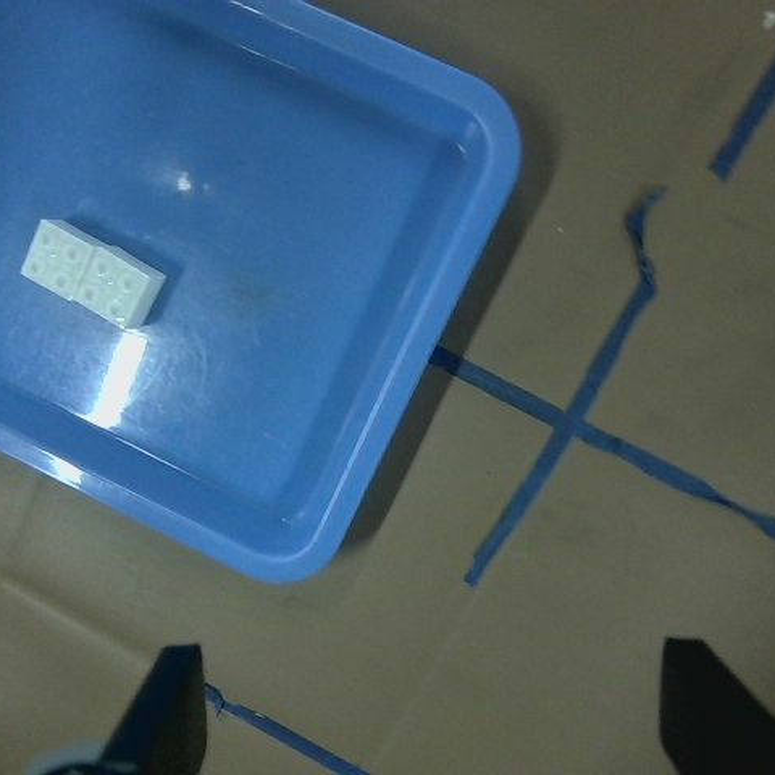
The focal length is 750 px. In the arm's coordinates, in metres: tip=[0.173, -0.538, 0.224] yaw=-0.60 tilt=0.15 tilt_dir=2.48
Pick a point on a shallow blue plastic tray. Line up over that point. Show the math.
Shallow blue plastic tray: pixel (310, 173)
Going straight down, the gripper lands at: (466, 452)
Offset right in the picture ≈ -0.075 m
Offset up in the picture ≈ 0.144 m
Picture right, in the arm's axes = (cos(yaw), sin(yaw)) = (cos(-0.60), sin(-0.60)) = (0.825, -0.565)
Picture up, in the arm's axes = (-sin(yaw), cos(yaw)) = (0.565, 0.825)
Move = offset right × picture right + offset up × picture up = -0.075 × (0.825, -0.565) + 0.144 × (0.565, 0.825) = (0.019, 0.161) m
Target = tip + move = (0.173, -0.538) + (0.019, 0.161) = (0.192, -0.377) m
Length of the move = √(0.019² + 0.161²) = 0.162 m
Already lined up (within 0.02 m)? 0.162 ≥ 0.02, so no
